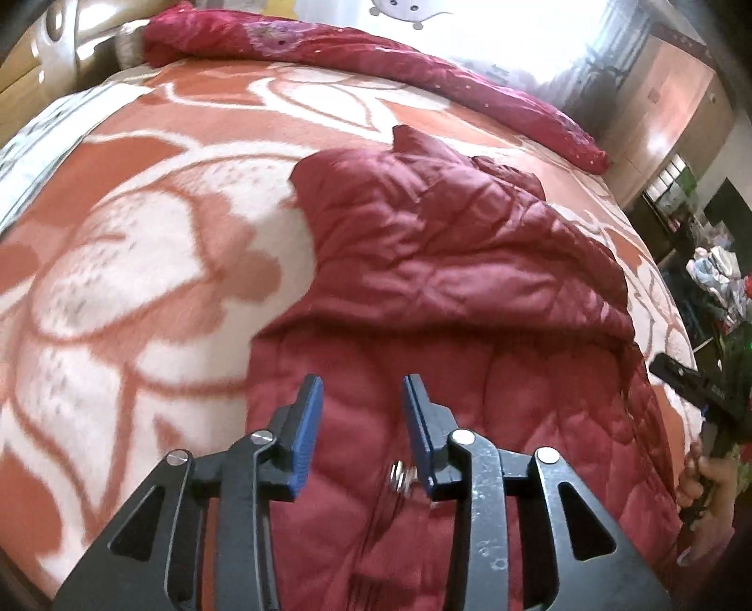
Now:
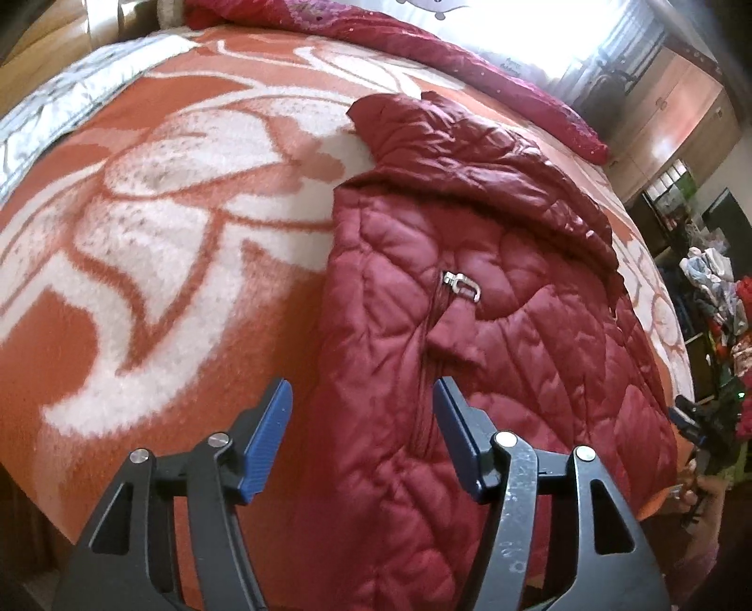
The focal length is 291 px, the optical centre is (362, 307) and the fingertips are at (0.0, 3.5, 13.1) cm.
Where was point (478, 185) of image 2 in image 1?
[455, 308]
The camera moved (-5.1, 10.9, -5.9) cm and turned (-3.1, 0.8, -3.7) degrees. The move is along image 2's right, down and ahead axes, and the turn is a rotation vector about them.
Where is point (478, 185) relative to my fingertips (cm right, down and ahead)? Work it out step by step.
Same point in image 1: (455, 308)
Lens distortion: too large to triangulate
Estimated depth ≈ 24.2 cm
Right of the camera ≈ 11.0 cm
Down from the camera ≈ -11.5 cm
Offset = (right, down, depth) - fingertips = (11.0, -11.5, 24.2) - (0.0, 3.5, 13.1) = (11.0, -15.0, 11.1) cm
Is that point where the fingertips would close? no
